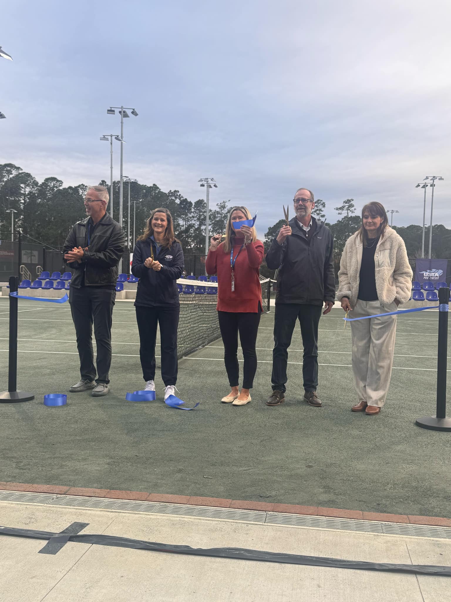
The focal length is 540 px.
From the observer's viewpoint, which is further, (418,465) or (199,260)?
(199,260)

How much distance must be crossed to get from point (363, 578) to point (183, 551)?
2.47ft

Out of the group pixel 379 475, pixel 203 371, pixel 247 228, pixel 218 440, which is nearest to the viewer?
pixel 379 475

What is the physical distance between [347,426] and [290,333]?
43.5 inches

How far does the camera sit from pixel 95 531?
2.51 m

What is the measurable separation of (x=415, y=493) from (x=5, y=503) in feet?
7.38

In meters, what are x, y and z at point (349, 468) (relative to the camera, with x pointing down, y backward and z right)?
(1.08, -3.51, 0.80)

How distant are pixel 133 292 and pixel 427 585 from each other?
27017mm

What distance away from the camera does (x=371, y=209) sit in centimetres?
489

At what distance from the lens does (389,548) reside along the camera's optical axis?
7.91 feet

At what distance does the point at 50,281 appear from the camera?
28.6 meters

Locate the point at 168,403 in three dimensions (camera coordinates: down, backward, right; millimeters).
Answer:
(973, -5180, -538)

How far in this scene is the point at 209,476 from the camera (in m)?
3.33

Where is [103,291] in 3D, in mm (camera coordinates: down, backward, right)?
(-94, -5559, -1245)

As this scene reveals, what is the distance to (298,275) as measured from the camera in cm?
511

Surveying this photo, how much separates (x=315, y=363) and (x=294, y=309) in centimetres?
58

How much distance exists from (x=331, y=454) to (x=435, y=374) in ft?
13.1

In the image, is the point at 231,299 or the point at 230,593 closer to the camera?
the point at 230,593

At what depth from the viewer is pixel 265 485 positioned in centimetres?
321

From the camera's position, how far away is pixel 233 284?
5.09 metres

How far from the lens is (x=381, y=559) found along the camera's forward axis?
2305 millimetres

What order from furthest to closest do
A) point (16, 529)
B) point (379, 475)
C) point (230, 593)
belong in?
1. point (379, 475)
2. point (16, 529)
3. point (230, 593)
